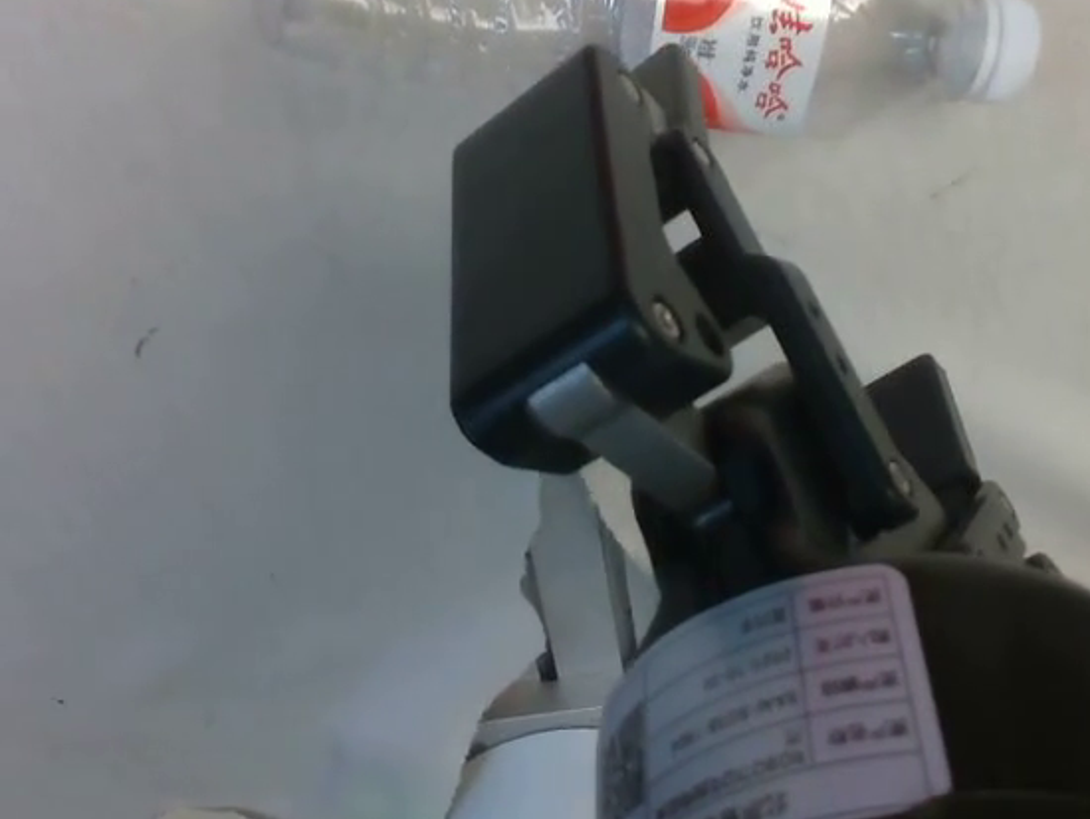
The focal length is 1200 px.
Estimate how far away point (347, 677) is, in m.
0.562
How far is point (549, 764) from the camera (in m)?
0.564
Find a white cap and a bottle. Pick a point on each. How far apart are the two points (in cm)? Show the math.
White cap: pixel (987, 46), depth ≈ 35.9 cm
Bottle: pixel (803, 34), depth ≈ 33.5 cm
Gap in the image plane ≈ 5.8 cm
Depth gap = 35.9 - 33.5 = 2.4 cm
Straight-line distance = √(gap in the image plane² + depth gap²) = √(5.8² + 2.4²) = 6.3 cm
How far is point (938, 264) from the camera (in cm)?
45.6
